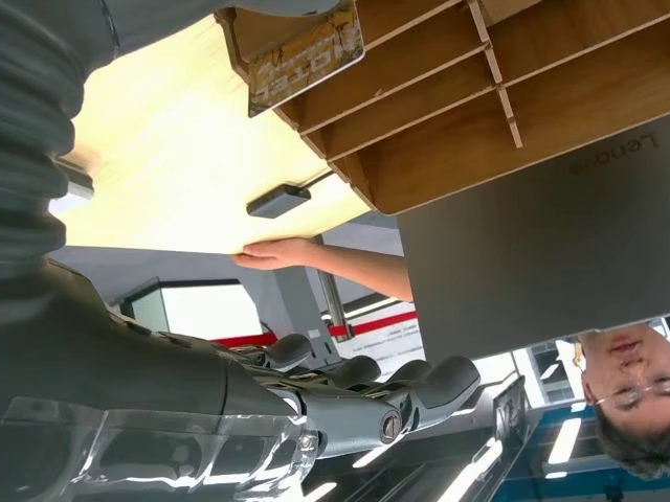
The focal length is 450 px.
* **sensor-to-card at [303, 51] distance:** 188 millimetres
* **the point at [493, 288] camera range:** 346 millimetres
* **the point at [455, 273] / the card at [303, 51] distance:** 234 millimetres
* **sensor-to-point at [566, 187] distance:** 330 millimetres
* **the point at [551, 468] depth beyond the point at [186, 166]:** 3652 millimetres
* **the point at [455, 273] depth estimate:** 366 millimetres
